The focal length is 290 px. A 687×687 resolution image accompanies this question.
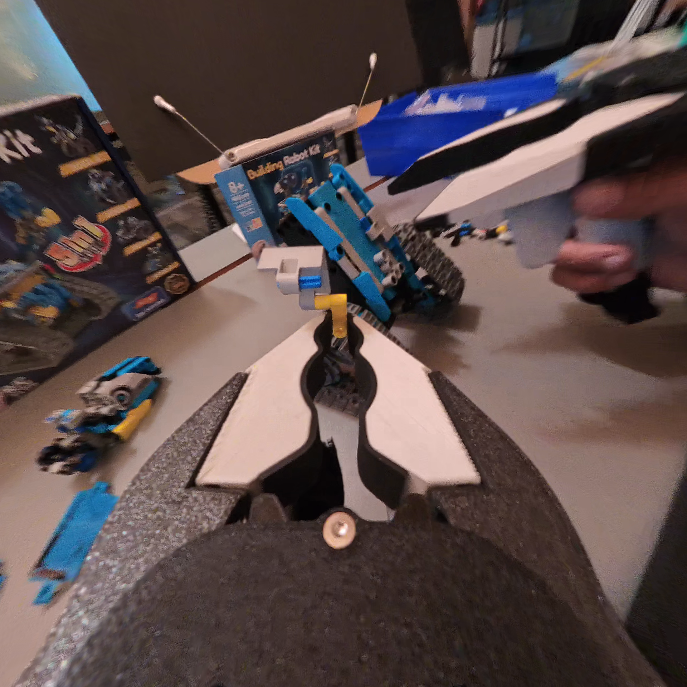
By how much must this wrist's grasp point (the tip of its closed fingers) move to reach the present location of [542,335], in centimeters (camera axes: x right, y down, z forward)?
(16.8, 0.8, 9.0)

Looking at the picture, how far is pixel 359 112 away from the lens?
429mm

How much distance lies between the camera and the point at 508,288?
291 millimetres

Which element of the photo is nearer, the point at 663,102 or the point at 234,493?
the point at 234,493

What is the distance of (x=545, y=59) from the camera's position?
121.8 cm

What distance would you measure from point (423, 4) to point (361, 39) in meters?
1.212

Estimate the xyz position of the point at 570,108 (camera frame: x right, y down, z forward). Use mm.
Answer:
(121, -125, 154)

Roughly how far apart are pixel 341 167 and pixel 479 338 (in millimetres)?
178

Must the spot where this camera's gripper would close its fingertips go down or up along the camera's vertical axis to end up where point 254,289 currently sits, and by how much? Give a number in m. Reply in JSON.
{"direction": "up", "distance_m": 0.060}

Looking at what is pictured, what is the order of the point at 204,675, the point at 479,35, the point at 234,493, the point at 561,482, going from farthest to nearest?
the point at 479,35, the point at 561,482, the point at 234,493, the point at 204,675

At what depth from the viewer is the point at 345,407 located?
0.232 m

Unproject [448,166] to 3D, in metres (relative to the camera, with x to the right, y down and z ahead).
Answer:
(0.064, -0.108, 0.175)

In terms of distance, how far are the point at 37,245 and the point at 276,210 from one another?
26.3cm

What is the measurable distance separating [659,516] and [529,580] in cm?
17.7

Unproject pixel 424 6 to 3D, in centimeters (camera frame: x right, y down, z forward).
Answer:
(32.4, -134.4, 114.8)

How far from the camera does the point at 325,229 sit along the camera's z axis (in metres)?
0.175

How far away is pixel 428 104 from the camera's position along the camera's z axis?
2.052 ft

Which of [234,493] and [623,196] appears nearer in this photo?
[234,493]

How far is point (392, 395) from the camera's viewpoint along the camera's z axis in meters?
0.086

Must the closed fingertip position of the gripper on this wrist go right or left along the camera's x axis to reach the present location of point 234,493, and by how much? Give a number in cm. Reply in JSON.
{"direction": "left", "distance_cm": 2.3}

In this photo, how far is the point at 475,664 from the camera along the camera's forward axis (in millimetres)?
38

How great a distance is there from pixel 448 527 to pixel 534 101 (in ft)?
2.423

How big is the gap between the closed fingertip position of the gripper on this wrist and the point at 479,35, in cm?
529.4

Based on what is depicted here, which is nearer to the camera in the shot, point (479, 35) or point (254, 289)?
point (254, 289)

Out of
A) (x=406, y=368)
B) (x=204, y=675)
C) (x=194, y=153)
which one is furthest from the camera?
(x=194, y=153)

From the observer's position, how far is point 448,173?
17.8 cm

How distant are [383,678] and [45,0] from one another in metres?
0.544
